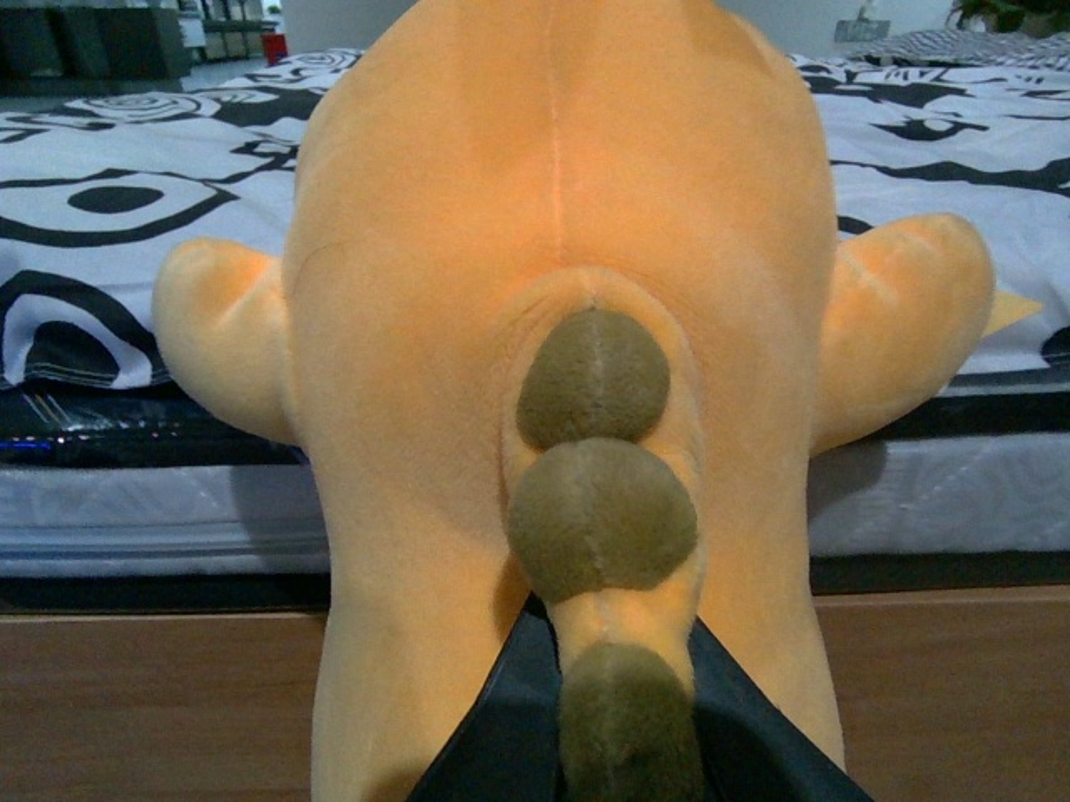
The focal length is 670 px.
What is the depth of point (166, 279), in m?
0.134
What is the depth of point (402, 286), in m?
0.095
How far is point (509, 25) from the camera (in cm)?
10.4
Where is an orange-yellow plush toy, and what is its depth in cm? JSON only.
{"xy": [559, 333], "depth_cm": 7.7}
